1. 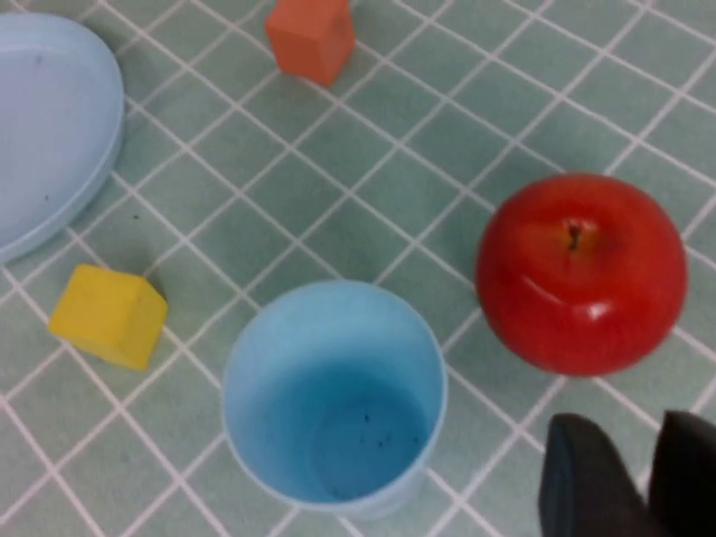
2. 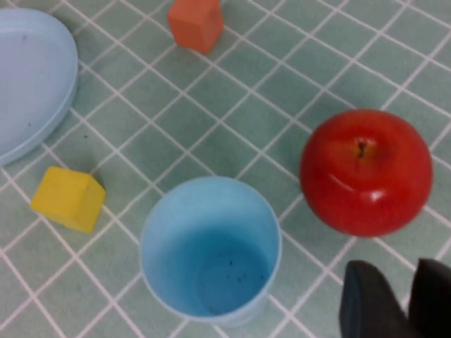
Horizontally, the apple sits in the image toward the right.
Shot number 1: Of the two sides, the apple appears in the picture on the right.
